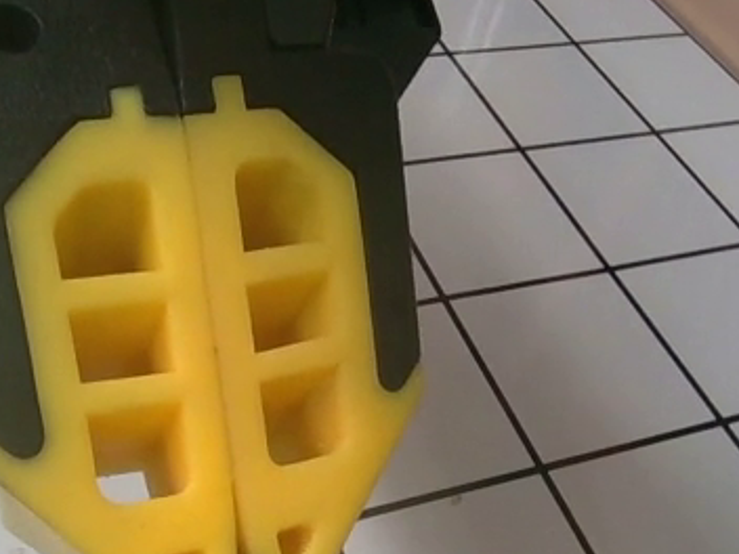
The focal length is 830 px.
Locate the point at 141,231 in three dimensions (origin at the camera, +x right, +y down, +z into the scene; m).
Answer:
(-0.026, -0.005, 0.092)

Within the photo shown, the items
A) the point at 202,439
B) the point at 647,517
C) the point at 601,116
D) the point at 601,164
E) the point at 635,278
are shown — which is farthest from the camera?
the point at 601,116

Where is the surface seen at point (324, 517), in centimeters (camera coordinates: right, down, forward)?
(-0.5, 2.8, 9.5)

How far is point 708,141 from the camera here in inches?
22.23

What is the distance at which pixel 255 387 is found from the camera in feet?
0.30

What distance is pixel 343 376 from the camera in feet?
0.32

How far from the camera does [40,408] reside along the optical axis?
0.268 ft

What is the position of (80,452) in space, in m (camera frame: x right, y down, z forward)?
(-0.030, 0.018, 0.083)

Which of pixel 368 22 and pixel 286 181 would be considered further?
pixel 368 22

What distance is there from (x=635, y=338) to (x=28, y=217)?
0.39 metres

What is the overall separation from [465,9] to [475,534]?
41.2cm

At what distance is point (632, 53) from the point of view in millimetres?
625

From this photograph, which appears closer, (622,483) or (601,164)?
(622,483)

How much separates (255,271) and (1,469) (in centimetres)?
3.5

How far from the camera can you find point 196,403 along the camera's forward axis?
9.0cm

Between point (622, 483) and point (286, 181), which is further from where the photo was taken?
point (622, 483)

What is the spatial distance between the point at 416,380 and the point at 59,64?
55mm

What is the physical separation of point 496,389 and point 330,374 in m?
0.30

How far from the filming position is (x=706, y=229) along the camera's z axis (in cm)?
50.2

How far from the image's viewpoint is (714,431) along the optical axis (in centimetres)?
39.7

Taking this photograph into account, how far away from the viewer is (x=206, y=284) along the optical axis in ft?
0.30

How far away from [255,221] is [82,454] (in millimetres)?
37

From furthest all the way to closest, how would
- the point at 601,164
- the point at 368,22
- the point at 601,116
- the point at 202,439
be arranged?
the point at 601,116, the point at 601,164, the point at 368,22, the point at 202,439
